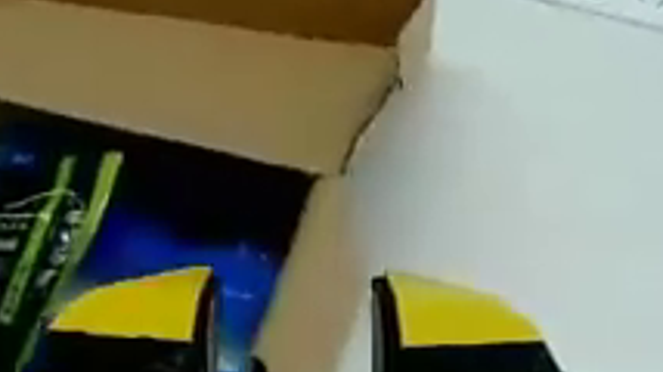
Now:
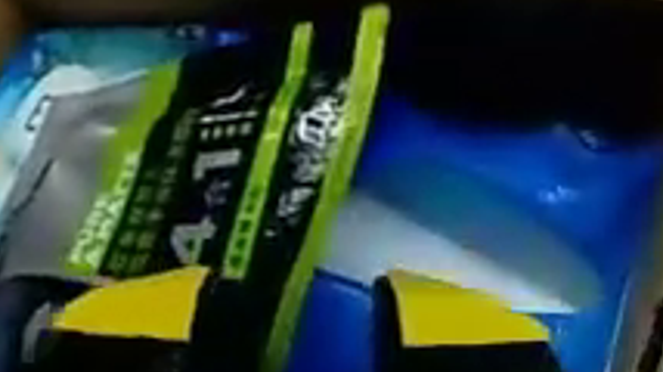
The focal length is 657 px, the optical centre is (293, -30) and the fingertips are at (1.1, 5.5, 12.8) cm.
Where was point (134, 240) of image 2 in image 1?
out of view
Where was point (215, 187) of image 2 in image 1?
out of view
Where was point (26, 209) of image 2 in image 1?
out of view
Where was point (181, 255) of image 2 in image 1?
out of view
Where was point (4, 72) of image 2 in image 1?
out of view
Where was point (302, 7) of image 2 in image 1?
[73, 142]
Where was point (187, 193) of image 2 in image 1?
out of view
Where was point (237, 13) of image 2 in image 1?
[28, 139]
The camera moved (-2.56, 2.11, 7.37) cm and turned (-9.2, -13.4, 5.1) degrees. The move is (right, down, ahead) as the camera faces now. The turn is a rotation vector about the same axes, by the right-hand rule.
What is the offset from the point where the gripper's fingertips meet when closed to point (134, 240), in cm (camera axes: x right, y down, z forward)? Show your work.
Same point in image 1: out of view, so can't triangulate
Estimated depth ≈ 15.8 cm
Right of the camera ≈ -4.1 cm
Down from the camera ≈ 7.1 cm
From the fingertips = (right, down, depth) - fingertips = (-4.1, 7.1, 15.8) - (1.1, 5.5, 12.8) = (-5.2, 1.6, 3.0) cm
Would the fingertips close on that exact spot? no
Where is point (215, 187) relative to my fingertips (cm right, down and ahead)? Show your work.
Same point in image 1: out of view, so can't triangulate
Estimated depth ≈ 15.4 cm
Right of the camera ≈ -1.9 cm
Down from the camera ≈ 5.3 cm
From the fingertips = (right, down, depth) - fingertips = (-1.9, 5.3, 15.4) - (1.1, 5.5, 12.8) = (-3.0, -0.2, 2.6) cm
Would the fingertips close on that exact spot? no
